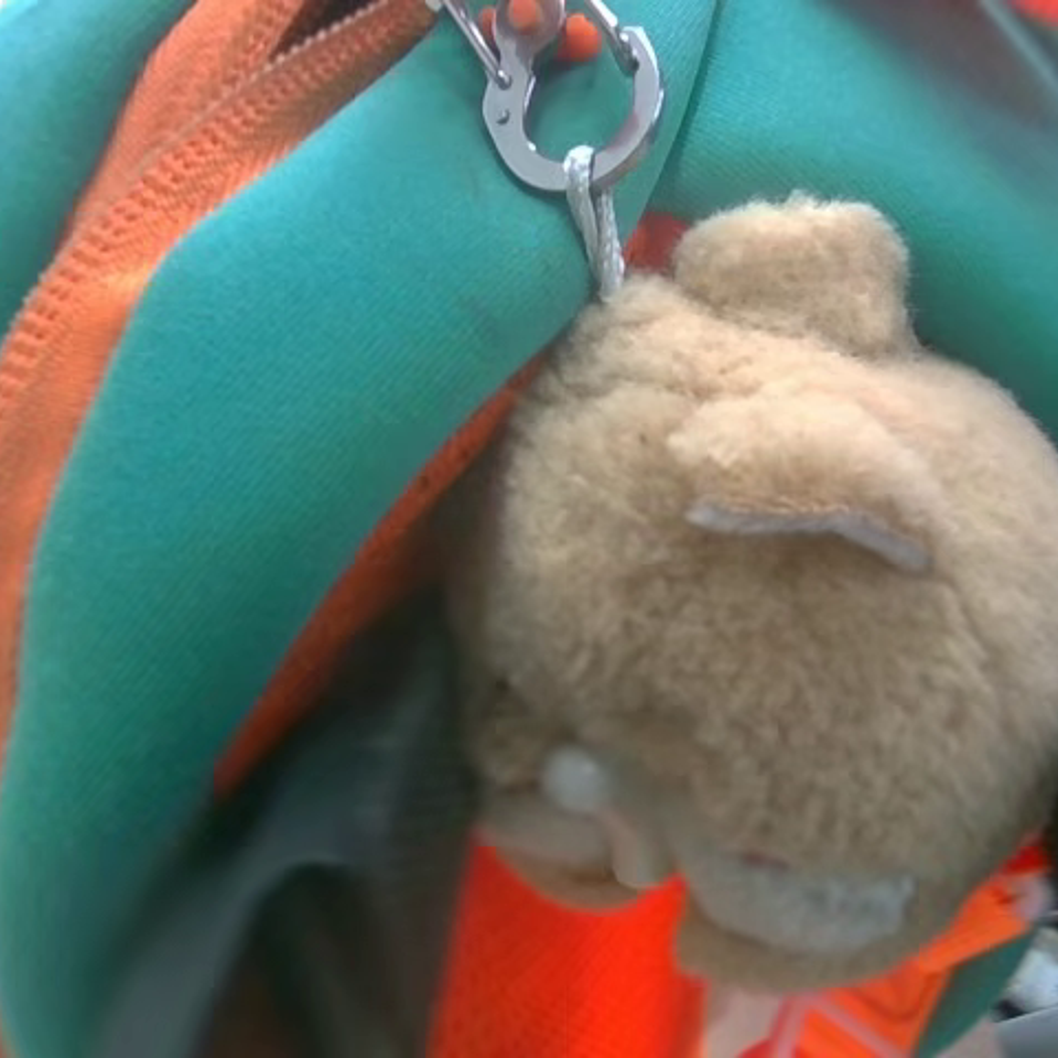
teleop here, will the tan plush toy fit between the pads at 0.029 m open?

No

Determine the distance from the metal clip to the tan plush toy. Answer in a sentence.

The distance from the metal clip to the tan plush toy is 0.05 m.

